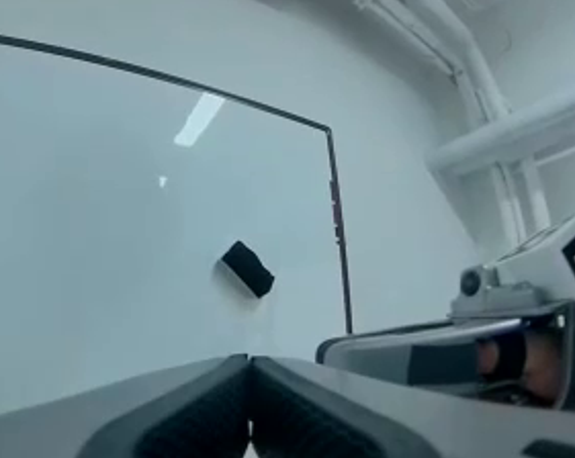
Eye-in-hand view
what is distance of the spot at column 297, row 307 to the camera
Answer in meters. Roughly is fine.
0.68 m
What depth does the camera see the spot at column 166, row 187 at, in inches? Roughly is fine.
22 in
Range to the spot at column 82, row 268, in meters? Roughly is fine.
0.44 m
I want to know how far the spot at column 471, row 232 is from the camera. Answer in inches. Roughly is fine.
83 in
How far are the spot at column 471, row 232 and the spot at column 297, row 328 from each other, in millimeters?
1966 mm
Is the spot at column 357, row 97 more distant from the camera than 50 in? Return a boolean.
true
